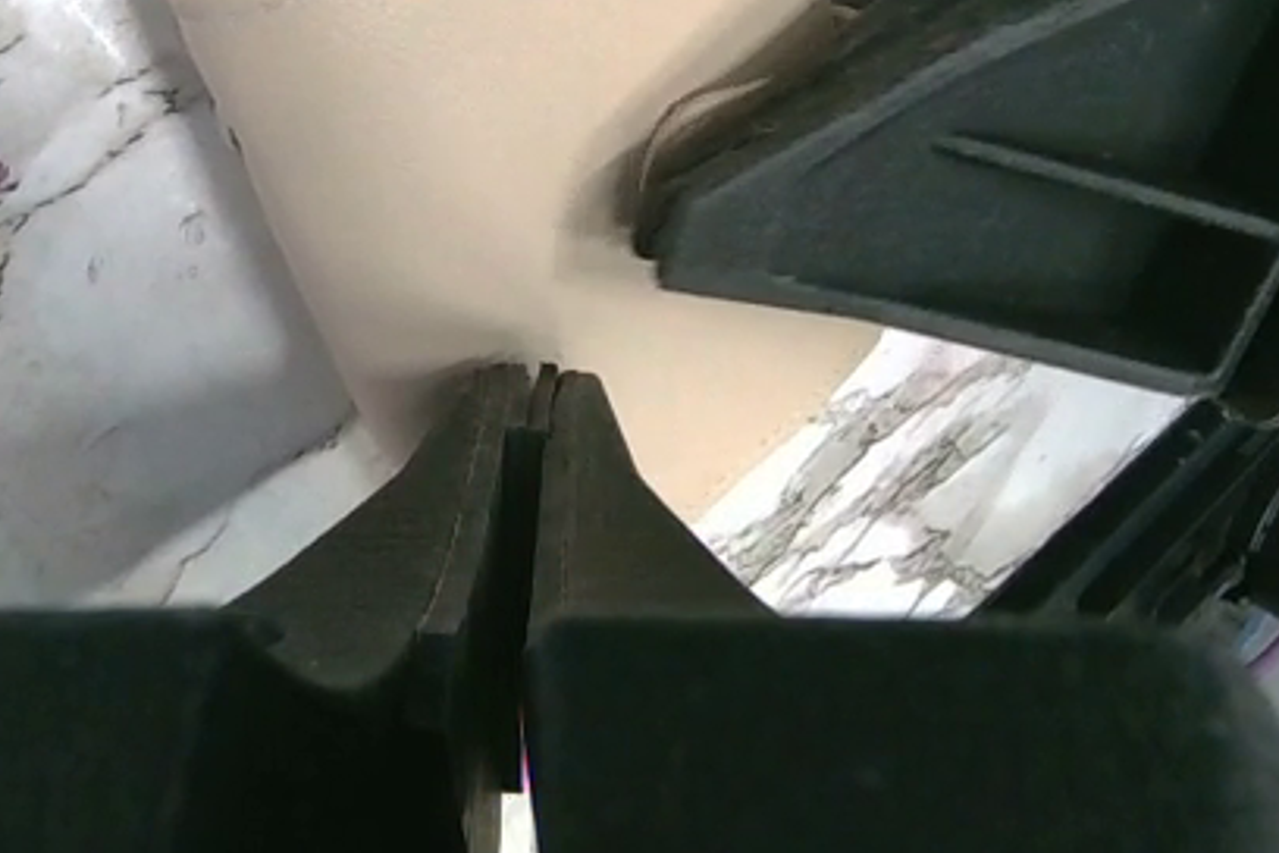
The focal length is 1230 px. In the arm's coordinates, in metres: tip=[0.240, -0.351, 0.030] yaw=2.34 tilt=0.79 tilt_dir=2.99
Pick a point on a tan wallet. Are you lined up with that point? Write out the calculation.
Tan wallet: at (443, 54)
Where the gripper would land, going straight down: (457, 346)
Gap right in the picture ≈ -0.011 m
Gap up in the picture ≈ 0.046 m
Picture right, in the arm's axes = (cos(yaw), sin(yaw)) = (cos(2.34), sin(2.34)) = (-0.696, 0.718)
Picture up, in the arm's axes = (-sin(yaw), cos(yaw)) = (-0.718, -0.696)
Move = gap right × picture right + gap up × picture up = -0.011 × (-0.696, 0.718) + 0.046 × (-0.718, -0.696) = (-0.025, -0.040) m
New position = tip + move = (0.240, -0.351) + (-0.025, -0.040) = (0.215, -0.391) m
Distance to move = √((-0.025)² + (-0.040)²) = 0.047 m
Lined up (within 0.02 m)? 0.047 ≥ 0.02, so no
